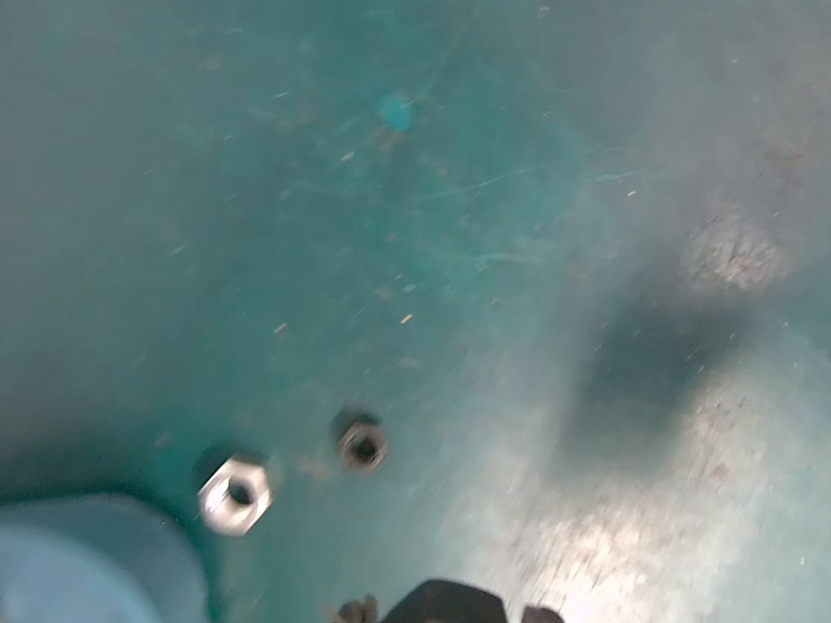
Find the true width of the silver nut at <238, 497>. 30 millimetres.
